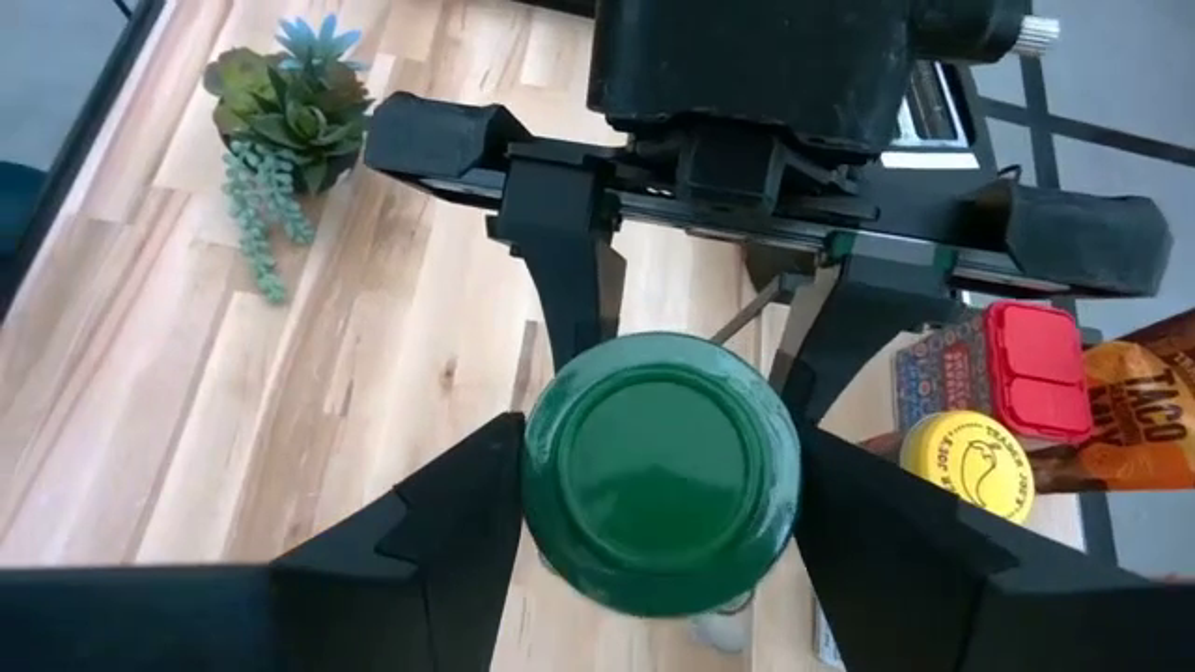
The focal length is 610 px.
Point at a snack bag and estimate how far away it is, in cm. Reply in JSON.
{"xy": [1134, 456], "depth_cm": 29.4}
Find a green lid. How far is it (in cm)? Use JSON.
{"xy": [661, 460], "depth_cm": 9.1}
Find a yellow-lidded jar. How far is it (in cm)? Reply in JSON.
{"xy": [960, 450], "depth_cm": 22.8}
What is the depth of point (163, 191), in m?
0.473
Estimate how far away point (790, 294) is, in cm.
32.8
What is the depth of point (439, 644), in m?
0.064
